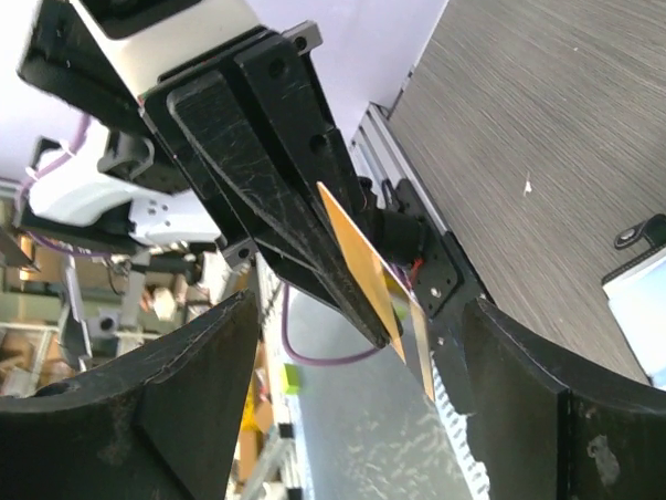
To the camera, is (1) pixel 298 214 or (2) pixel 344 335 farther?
(2) pixel 344 335

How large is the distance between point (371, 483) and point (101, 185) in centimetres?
46.1

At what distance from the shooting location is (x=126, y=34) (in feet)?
0.593

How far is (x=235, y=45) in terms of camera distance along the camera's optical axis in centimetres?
18.4

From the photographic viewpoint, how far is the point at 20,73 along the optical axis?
23.6 cm

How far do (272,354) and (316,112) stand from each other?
0.911 metres

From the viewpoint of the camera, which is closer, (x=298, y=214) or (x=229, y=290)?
(x=298, y=214)

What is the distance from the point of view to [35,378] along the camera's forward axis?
3.782 m

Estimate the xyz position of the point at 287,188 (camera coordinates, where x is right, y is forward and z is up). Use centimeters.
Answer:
(-1.7, 18.8, 2.4)

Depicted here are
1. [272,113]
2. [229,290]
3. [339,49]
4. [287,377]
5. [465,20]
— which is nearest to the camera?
[272,113]

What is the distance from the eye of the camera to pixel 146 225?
0.516 m

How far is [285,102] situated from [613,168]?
29.0 centimetres

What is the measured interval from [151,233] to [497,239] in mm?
359

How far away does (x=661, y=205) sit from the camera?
1.028 feet

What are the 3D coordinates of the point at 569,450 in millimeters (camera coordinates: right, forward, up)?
(35, 67, -29)

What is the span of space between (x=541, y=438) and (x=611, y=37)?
1.348 feet

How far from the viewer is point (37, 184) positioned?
44.7cm

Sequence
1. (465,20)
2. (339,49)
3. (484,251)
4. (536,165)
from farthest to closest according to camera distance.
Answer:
(339,49) → (465,20) → (484,251) → (536,165)

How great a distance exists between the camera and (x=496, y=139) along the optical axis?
48.7cm

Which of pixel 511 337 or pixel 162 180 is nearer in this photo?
pixel 511 337

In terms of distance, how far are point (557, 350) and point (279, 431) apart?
2.786ft

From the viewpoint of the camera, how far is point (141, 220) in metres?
0.513

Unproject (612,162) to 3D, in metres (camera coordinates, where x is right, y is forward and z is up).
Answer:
(0.218, 0.354, 0.068)
